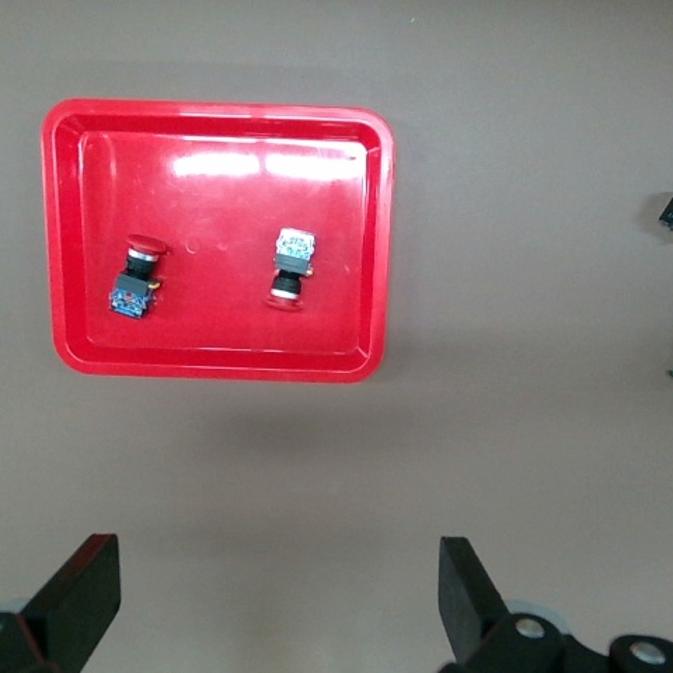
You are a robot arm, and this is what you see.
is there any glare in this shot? yes, on the red surface
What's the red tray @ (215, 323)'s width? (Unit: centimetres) 32.9 centimetres.
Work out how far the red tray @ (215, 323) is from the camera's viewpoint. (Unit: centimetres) 56.6 centimetres.
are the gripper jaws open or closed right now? open
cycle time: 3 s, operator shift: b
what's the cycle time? 3 s
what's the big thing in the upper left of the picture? a red plastic tray
